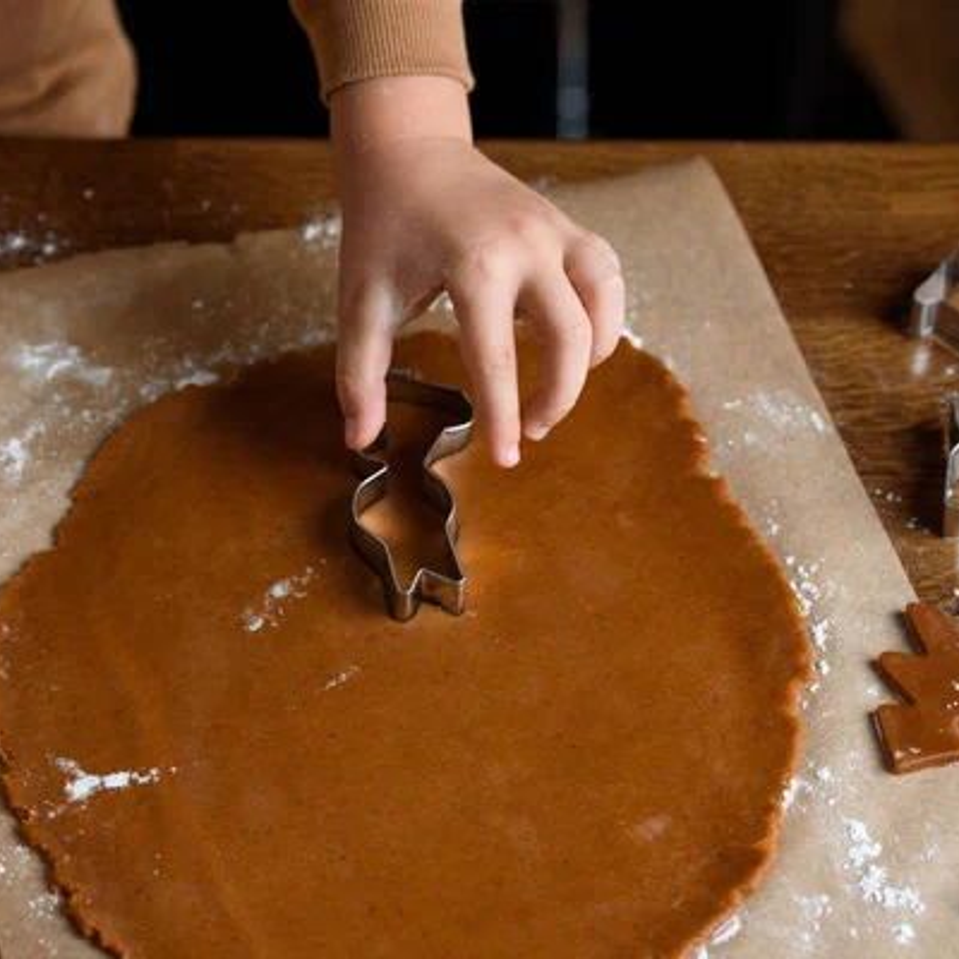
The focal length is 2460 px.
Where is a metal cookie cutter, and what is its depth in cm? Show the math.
Pixel: (430, 487)
Endpoints: (403, 622), (420, 380)
Apparent span = √((420 − 403)² + (622 − 380)²) = 243 px
Physical span ≈ 9.3 cm
Distance = focal length × physical span / apparent span = 2460 × 9.3 / 243 = 94.1 cm
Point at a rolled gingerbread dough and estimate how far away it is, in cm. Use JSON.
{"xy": [372, 722], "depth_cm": 88.1}
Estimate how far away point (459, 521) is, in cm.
94.7
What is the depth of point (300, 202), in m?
1.068
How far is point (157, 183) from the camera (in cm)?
108.0
